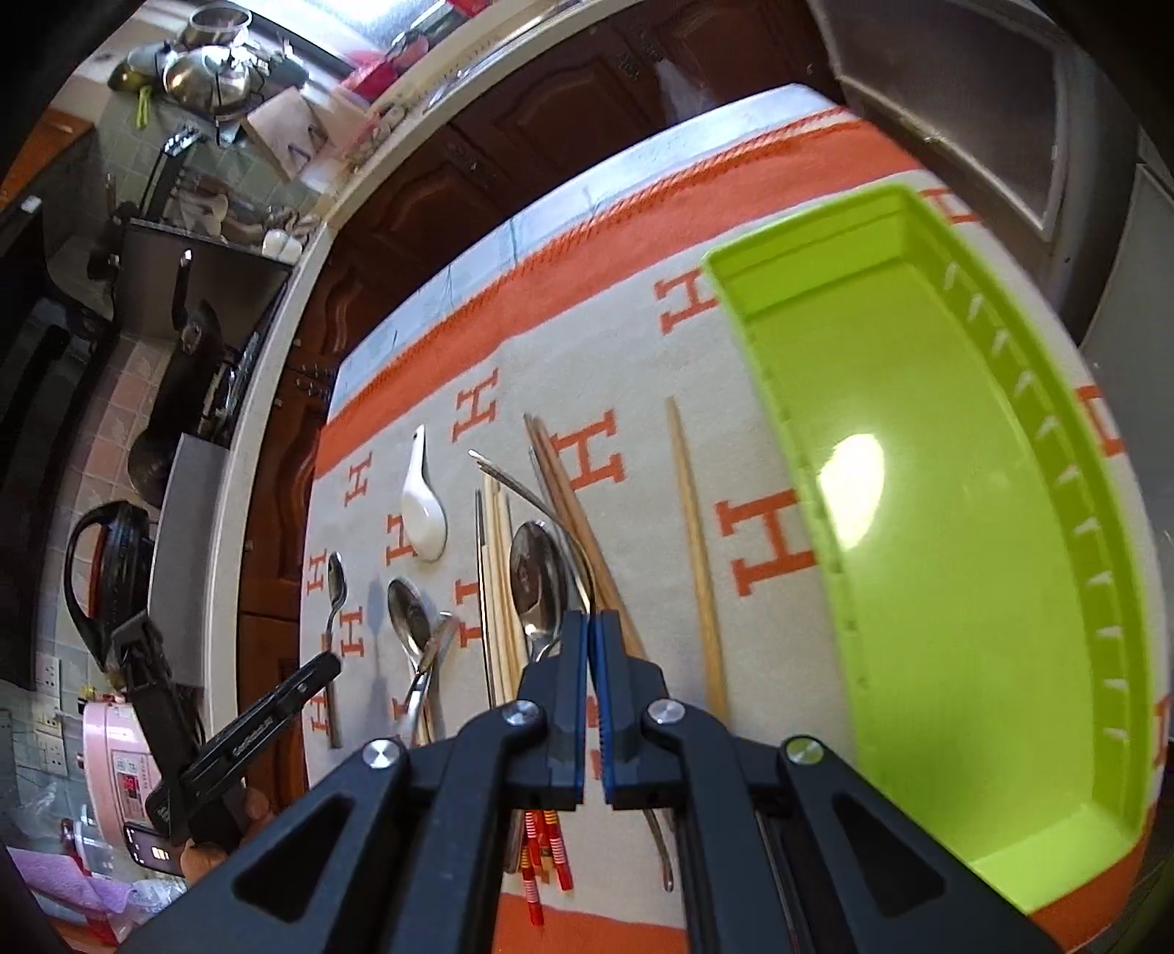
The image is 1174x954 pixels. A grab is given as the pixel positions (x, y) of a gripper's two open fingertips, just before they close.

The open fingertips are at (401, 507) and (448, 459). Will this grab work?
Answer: Yes

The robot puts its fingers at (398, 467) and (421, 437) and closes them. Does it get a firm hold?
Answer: No

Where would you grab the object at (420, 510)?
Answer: [[398, 525], [459, 478]]

